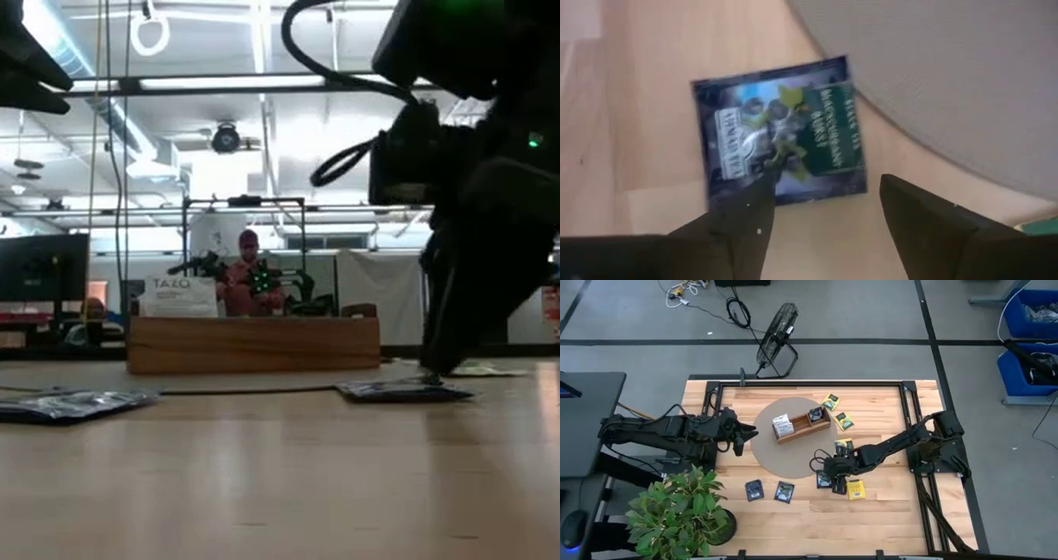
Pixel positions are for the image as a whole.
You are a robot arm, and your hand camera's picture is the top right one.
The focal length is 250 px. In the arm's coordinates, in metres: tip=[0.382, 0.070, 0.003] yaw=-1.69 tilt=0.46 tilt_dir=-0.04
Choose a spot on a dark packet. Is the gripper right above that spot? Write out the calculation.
Dark packet: at (782, 136)
Going straight down, the gripper lands at: (830, 183)
Offset right in the image ≈ -0.024 m
Offset up in the image ≈ 0.021 m
Image right, in the arm's axes = (cos(yaw), sin(yaw)) = (cos(-1.69), sin(-1.69)) = (-0.119, -0.993)
Image up, in the arm's axes = (-sin(yaw), cos(yaw)) = (0.993, -0.119)
Move = offset right × image right + offset up × image up = -0.024 × (-0.119, -0.993) + 0.021 × (0.993, -0.119) = (0.024, 0.021) m
New position = tip + move = (0.382, 0.070) + (0.024, 0.021) = (0.406, 0.091) m
Length of the move = √(0.024² + 0.021²) = 0.032 m
Lined up (within 0.02 m)? 0.032 ≥ 0.02, so no
